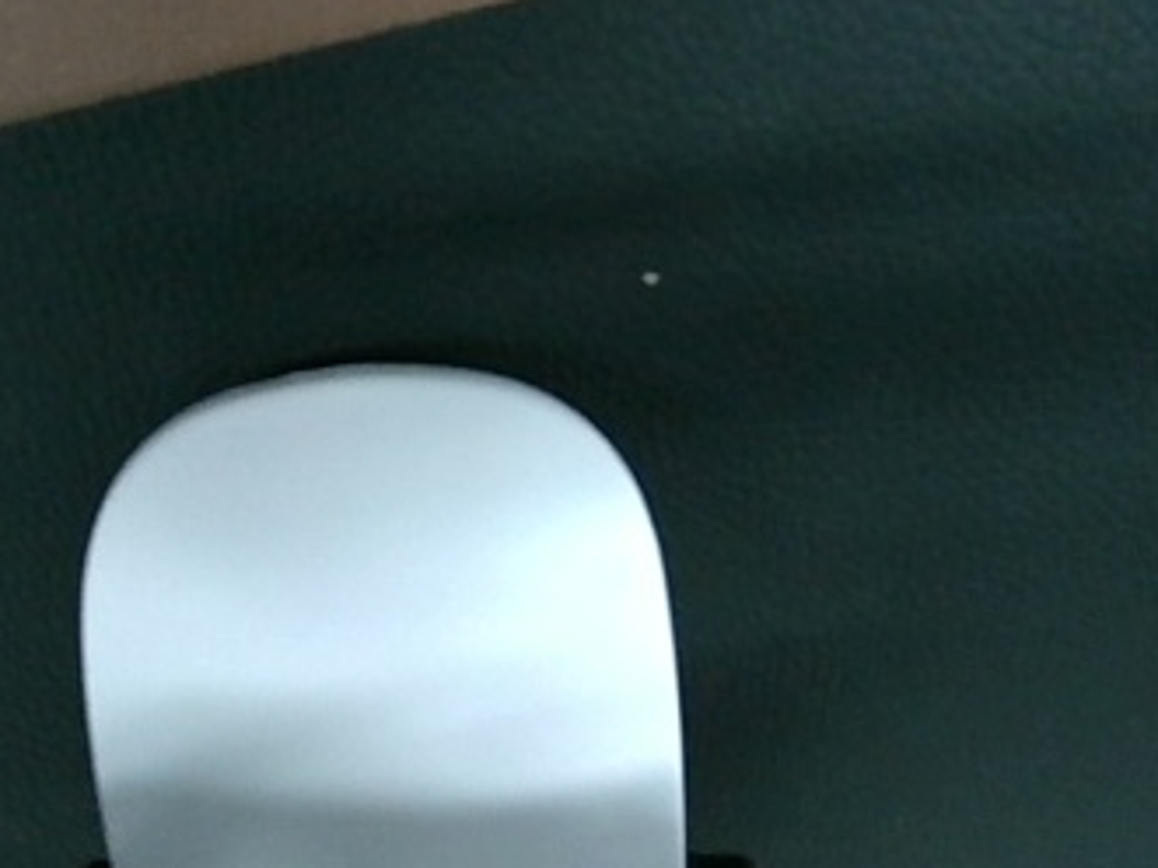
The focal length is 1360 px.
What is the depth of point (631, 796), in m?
0.14
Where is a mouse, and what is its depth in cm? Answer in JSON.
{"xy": [376, 705], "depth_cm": 13.8}
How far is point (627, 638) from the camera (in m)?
0.14
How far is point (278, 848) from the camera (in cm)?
14.3
